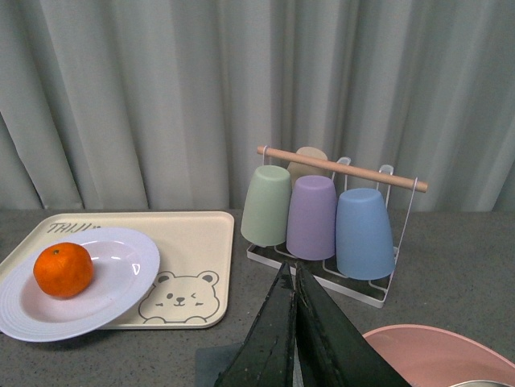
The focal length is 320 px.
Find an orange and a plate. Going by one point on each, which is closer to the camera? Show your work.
Orange: pixel (63, 268), depth ≈ 43.7 cm
Plate: pixel (124, 254), depth ≈ 54.1 cm
Compare the depths: 43.7 < 54.1
Closer to the camera: orange
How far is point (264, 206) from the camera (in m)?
0.47
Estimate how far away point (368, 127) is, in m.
0.62
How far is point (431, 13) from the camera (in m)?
0.53
